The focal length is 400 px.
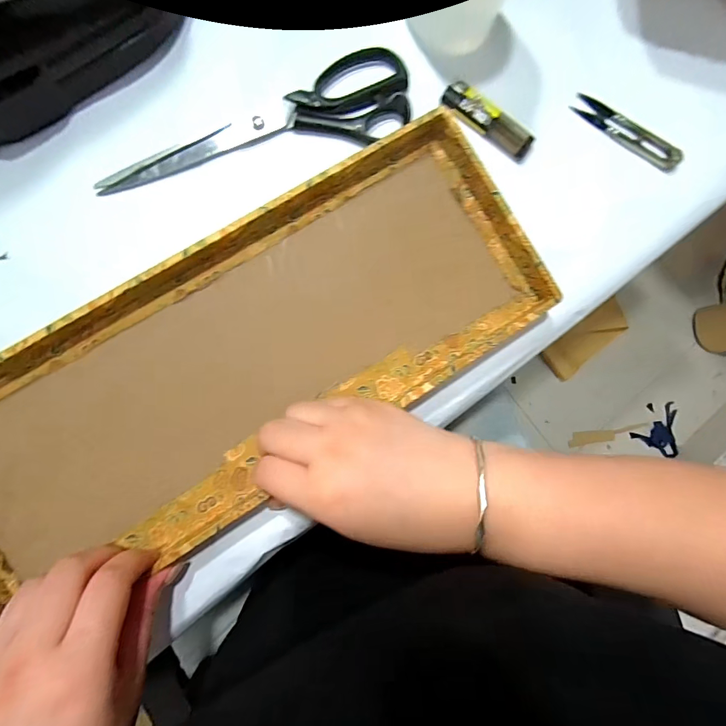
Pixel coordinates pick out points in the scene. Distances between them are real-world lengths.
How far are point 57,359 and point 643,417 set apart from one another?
1.296 m

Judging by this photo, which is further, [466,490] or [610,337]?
[610,337]

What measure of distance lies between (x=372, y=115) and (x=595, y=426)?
1066 mm

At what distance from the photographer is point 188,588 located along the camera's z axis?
28.6 cm

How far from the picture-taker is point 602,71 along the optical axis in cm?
37.1

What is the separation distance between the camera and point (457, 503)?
0.720 ft

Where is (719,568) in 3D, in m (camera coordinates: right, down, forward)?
(0.187, 0.108, 0.211)

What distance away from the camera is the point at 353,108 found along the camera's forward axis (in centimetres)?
31.3

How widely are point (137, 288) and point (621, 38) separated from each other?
0.456 m

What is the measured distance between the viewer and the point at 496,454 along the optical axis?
0.235 metres

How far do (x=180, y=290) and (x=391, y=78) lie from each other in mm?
232

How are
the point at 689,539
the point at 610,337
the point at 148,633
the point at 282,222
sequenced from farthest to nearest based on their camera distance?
the point at 610,337, the point at 282,222, the point at 148,633, the point at 689,539

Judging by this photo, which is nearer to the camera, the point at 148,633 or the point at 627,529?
the point at 627,529

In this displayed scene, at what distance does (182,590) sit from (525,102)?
1.531 feet

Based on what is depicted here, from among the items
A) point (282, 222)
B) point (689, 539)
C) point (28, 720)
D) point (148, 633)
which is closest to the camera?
point (28, 720)

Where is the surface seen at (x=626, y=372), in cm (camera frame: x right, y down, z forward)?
(72.6, 2.5, 111.1)

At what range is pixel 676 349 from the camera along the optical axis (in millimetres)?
1138

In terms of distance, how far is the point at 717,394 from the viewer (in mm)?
1161

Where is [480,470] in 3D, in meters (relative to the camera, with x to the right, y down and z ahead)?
(0.066, 0.060, 0.227)

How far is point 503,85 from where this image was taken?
337mm

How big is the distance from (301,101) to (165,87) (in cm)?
10.4

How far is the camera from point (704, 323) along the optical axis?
3.792 feet

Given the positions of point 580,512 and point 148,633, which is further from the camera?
point 148,633
